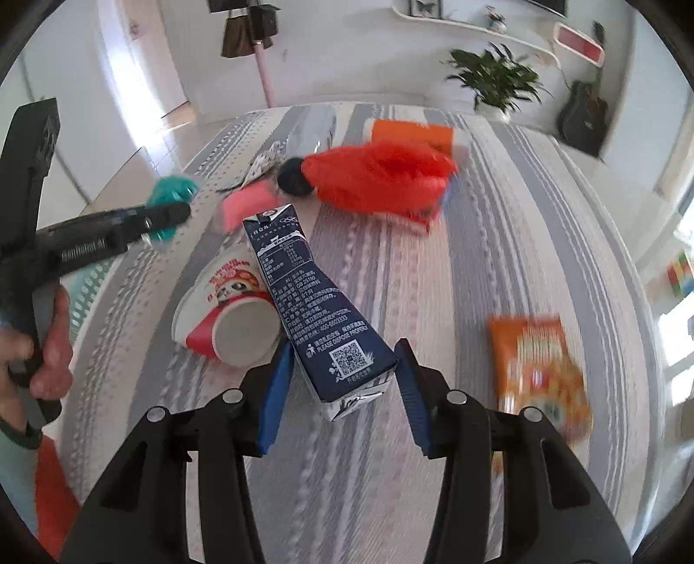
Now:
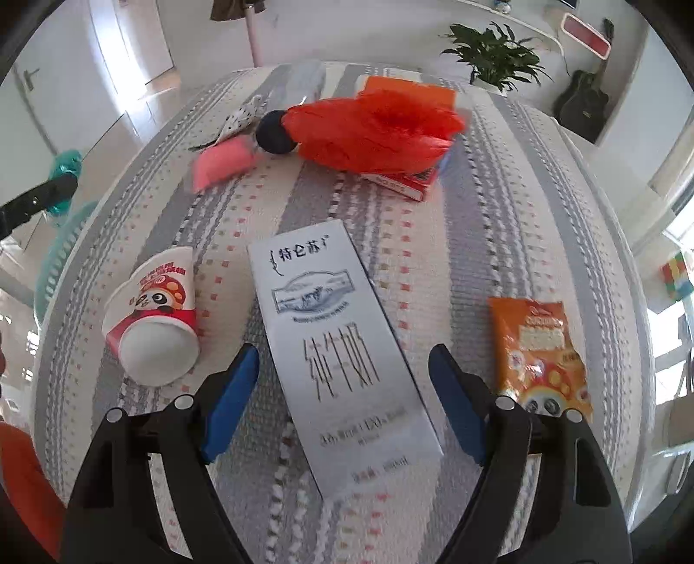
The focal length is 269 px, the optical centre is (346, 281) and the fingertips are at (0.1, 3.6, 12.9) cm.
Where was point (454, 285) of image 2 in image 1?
[457, 310]
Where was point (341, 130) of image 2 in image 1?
[352, 177]
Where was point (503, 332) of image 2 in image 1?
[502, 349]
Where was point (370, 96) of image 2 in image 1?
[376, 146]
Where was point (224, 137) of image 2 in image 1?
[249, 182]
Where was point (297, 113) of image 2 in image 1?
[313, 162]
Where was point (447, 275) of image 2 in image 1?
[450, 301]
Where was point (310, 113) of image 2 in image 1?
[325, 162]
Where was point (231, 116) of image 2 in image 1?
[254, 162]
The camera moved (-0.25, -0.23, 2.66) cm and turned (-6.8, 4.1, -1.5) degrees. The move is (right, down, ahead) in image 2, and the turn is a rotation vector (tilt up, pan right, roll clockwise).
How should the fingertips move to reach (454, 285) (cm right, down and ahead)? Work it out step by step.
Match in image 1: (457, 310)
Lens distortion: too large to triangulate
Depth by eye: about 16.9 cm
Right of the camera: about 7.2 cm
Down from the camera: about 0.3 cm
From the fingertips = (right, down, depth) - fingertips = (7.2, 0.3, 16.9) - (0.1, 3.6, 12.9) = (7.1, -3.3, 4.0) cm
If I closed now, would that point be between the fingertips? no
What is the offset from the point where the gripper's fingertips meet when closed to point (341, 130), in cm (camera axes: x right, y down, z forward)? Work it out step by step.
Match in image 1: (352, 177)
Lens distortion: too large to triangulate
Depth by eye: about 14.5 cm
Right of the camera: about -0.3 cm
Down from the camera: about -9.2 cm
From the fingertips = (right, down, depth) - fingertips = (-0.3, -9.2, 14.5) - (0.1, 3.6, 12.9) = (-0.4, -12.8, 1.6) cm
If I closed now, would that point be between the fingertips? no
